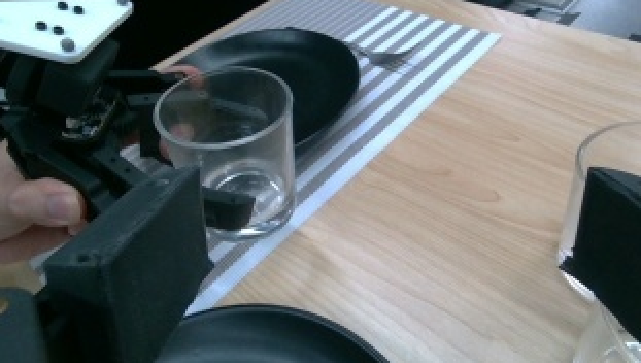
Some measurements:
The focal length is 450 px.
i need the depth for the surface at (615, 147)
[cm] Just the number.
22.9
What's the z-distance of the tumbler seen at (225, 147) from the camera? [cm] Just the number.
23.1
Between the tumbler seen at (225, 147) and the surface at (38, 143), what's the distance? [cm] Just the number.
9.1
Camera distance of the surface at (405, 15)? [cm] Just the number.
51.6
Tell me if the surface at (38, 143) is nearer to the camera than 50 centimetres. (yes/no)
Yes.
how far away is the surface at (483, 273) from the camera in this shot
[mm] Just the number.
278
